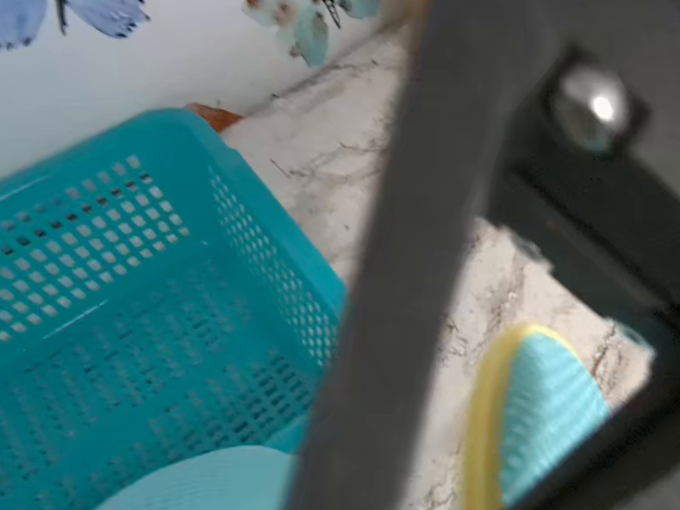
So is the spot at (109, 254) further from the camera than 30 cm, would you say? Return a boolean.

true

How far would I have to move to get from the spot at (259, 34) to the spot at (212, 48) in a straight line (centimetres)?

approx. 4.5 cm

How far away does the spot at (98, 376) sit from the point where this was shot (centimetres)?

approx. 51.2 cm

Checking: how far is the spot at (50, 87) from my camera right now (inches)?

approx. 21.7 in

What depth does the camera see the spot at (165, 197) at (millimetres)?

approx. 522 mm

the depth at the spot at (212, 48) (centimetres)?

approx. 59.5 cm

